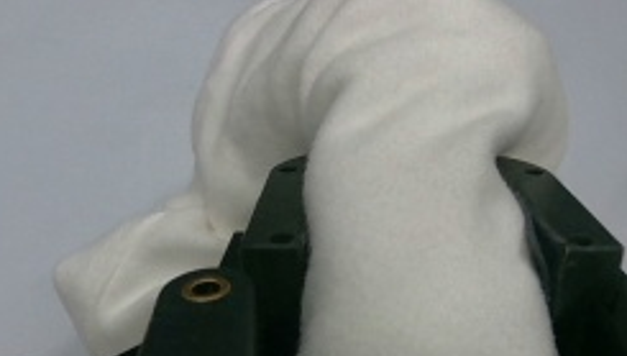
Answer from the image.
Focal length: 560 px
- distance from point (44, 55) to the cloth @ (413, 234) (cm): 27.1
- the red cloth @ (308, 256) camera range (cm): Not found
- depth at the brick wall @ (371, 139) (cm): Not visible
